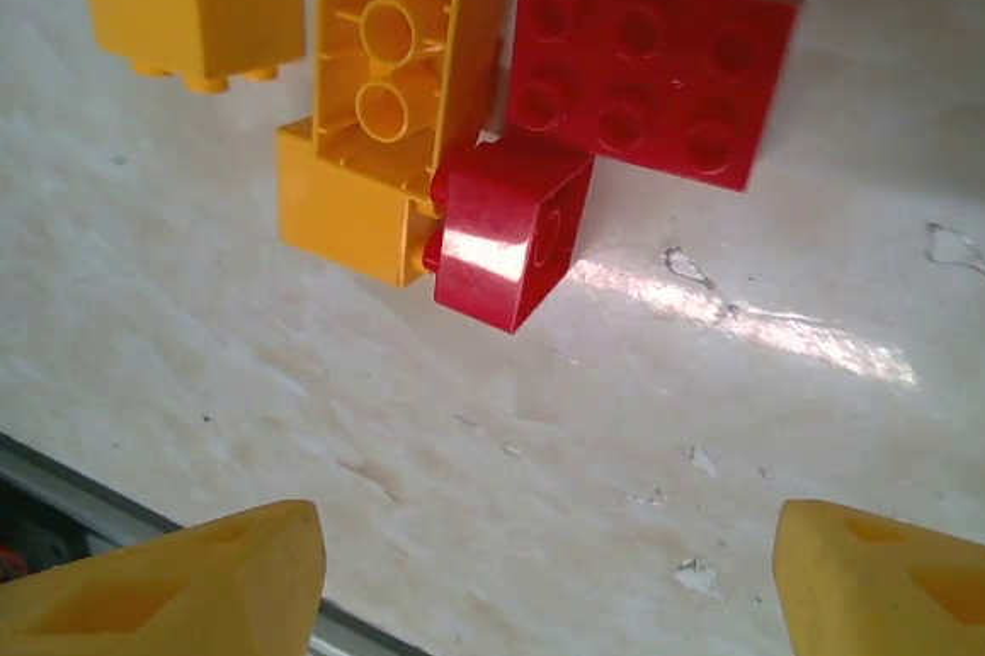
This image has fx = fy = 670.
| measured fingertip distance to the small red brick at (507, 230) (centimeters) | 5.6 |
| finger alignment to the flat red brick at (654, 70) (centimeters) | right: 1.8, up: 5.5 |
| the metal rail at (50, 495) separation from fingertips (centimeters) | 36.5 |
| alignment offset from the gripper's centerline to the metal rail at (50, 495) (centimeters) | left: 25.6, down: 17.7 |
